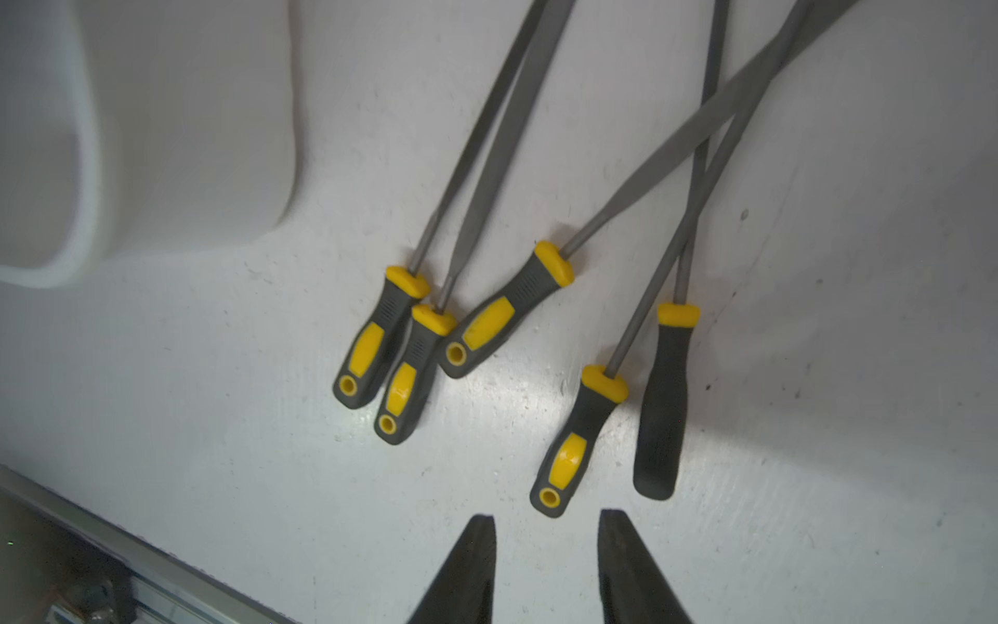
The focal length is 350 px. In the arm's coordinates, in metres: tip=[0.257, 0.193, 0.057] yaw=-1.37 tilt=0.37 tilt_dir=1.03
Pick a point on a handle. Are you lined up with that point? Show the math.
Handle: pixel (601, 391)
Spot straight below the gripper: (553, 455)
Offset right in the image ≈ 0.015 m
Offset up in the image ≈ 0.024 m
Image right, in the arm's axes = (cos(yaw), sin(yaw)) = (cos(-1.37), sin(-1.37)) = (0.199, -0.980)
Image up, in the arm's axes = (-sin(yaw), cos(yaw)) = (0.980, 0.199)
Move = offset right × image right + offset up × image up = 0.015 × (0.199, -0.980) + 0.024 × (0.980, 0.199) = (0.027, -0.010) m
Goal = tip + move = (0.257, 0.193) + (0.027, -0.010) = (0.284, 0.183) m
Distance to move = √(0.027² + (-0.010)²) = 0.029 m
Lined up (within 0.02 m)? 0.029 ≥ 0.02, so no
